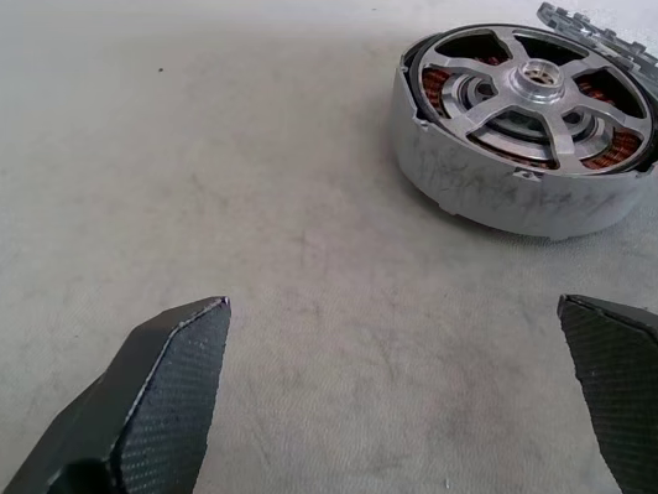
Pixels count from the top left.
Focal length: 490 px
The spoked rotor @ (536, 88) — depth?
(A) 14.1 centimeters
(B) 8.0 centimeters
A
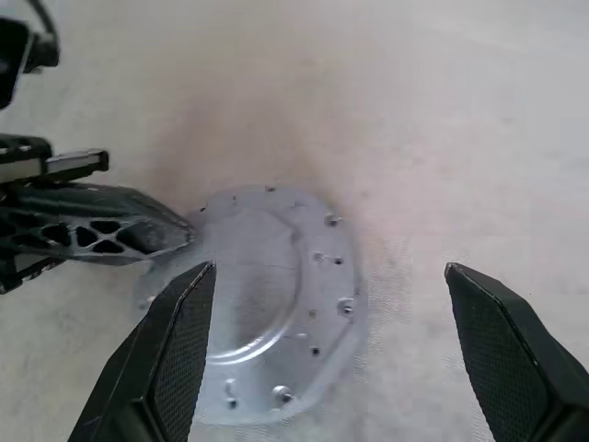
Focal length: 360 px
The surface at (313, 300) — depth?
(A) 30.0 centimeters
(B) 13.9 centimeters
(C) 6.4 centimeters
B
